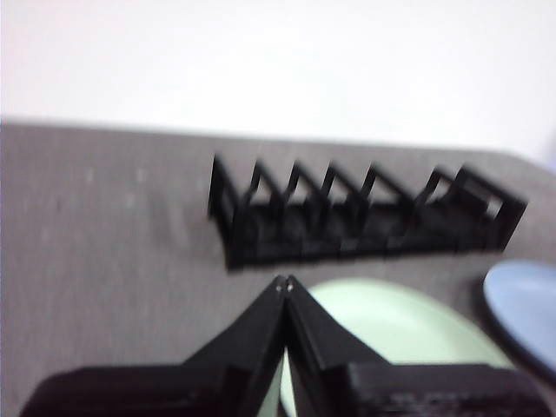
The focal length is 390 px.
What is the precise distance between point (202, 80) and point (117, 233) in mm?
392

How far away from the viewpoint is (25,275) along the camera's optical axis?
13.86 inches

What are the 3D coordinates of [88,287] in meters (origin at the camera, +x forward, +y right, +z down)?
(0.354, -0.175, 0.070)

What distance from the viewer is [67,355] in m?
0.290

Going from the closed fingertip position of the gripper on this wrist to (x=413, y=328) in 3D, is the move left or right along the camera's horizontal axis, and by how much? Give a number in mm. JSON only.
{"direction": "right", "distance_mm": 122}

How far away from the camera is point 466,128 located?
995mm

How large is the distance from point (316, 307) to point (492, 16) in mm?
971

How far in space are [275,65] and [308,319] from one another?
2.386ft

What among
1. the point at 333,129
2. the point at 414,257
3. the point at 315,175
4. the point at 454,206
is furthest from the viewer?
the point at 333,129

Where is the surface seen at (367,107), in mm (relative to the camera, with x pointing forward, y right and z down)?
(873, 184, -225)

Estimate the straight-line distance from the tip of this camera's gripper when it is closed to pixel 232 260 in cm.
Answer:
27.9

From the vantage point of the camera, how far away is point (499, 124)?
40.26 inches

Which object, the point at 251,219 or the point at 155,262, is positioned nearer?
the point at 155,262

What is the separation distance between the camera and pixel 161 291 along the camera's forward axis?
1.200 ft

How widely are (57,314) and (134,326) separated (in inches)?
2.42

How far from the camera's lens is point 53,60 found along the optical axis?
62.6cm

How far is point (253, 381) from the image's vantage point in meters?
0.077

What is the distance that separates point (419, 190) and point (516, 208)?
194 mm

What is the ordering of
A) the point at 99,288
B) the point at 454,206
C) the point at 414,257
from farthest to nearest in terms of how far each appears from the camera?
the point at 454,206
the point at 414,257
the point at 99,288

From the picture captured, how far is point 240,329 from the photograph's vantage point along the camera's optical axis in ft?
0.306

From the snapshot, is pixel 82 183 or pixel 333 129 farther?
pixel 333 129

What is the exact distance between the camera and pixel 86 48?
2.081 feet

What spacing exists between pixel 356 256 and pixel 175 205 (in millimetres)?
237

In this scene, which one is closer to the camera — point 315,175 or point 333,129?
point 315,175

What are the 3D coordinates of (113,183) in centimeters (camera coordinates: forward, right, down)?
(52.8, -22.8, -3.4)

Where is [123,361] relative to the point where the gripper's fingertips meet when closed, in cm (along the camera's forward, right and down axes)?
(16.1, -11.9, 8.6)

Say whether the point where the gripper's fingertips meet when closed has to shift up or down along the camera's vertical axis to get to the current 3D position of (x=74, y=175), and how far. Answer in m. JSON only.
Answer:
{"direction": "up", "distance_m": 0.071}
